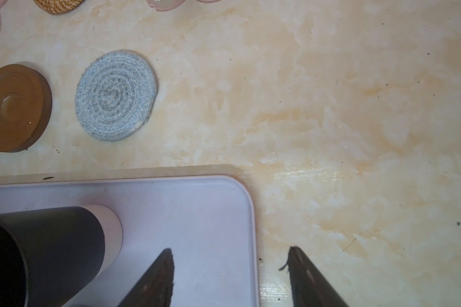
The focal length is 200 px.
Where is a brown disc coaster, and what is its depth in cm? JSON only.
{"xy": [13, 106], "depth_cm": 26.6}
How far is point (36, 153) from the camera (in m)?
0.26
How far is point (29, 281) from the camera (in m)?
0.13
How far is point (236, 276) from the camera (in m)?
0.20
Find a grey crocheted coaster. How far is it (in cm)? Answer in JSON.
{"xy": [116, 90], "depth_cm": 24.4}
